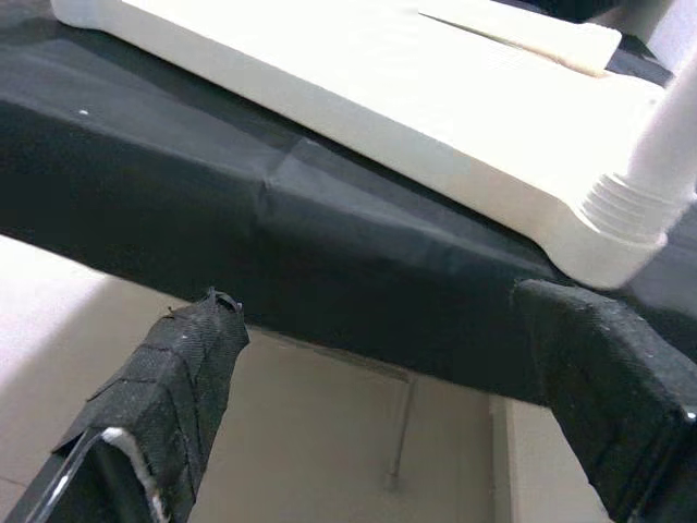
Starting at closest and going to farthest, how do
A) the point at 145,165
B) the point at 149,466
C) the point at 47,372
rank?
the point at 149,466 → the point at 145,165 → the point at 47,372

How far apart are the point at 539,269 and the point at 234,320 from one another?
0.193 m

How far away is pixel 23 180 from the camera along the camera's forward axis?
0.256 m

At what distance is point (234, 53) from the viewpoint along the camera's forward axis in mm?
296

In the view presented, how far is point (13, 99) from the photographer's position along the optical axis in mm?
239

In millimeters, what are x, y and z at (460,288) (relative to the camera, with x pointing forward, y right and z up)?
(250, 59, -14)

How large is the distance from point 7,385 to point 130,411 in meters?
0.980

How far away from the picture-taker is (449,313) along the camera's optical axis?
0.257 m

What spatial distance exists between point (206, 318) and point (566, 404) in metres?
0.070

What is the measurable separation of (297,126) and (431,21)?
0.301 meters

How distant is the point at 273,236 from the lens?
0.248m

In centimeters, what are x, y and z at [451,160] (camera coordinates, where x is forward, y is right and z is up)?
(26.7, 5.8, 6.2)

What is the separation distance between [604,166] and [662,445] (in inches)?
8.01

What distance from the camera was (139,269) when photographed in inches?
10.70

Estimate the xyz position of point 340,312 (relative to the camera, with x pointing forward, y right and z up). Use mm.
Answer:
(265, -8, -29)

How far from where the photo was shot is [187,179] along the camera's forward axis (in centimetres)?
24.1

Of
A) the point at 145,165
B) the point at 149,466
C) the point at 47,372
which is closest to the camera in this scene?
the point at 149,466

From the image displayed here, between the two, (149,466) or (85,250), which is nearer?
(149,466)

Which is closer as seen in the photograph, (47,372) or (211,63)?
(211,63)

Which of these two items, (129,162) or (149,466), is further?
(129,162)

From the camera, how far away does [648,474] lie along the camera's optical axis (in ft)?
0.210

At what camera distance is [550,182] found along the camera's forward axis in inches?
10.24

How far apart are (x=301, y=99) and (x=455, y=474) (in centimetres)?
80.1
